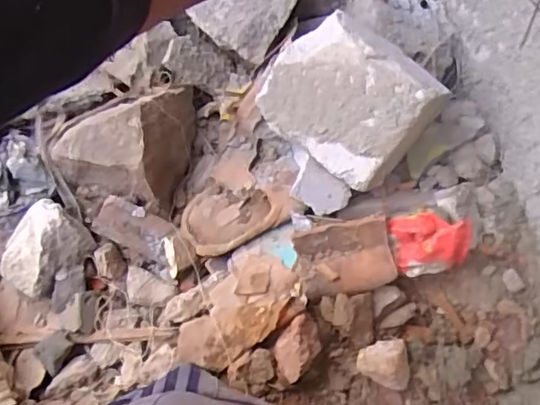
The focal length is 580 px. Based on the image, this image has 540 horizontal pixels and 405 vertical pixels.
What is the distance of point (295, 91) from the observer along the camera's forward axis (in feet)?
2.377

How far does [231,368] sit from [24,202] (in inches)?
14.12

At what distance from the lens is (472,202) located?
73.9 centimetres

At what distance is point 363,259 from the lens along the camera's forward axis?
70.5cm

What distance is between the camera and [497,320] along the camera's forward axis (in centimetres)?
70.3

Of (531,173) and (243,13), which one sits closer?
(531,173)

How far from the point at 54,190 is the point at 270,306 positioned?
324 mm

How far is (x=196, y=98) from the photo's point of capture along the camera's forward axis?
830 mm

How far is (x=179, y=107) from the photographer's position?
0.770 metres

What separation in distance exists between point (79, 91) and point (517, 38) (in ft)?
1.854

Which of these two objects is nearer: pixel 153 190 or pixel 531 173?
pixel 531 173

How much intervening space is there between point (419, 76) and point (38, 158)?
0.489 meters

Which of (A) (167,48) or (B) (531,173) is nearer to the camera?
(B) (531,173)

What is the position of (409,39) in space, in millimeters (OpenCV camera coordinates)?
(185, -215, 773)

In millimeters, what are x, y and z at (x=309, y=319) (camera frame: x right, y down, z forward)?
(46, 138, 682)

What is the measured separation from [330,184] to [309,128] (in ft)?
0.242

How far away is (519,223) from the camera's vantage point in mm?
723

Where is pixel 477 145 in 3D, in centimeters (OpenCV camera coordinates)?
(26.7, -7.3, 75.5)

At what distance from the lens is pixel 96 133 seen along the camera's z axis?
2.330 ft

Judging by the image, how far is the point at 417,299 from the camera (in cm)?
73.5

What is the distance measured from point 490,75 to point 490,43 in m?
0.040
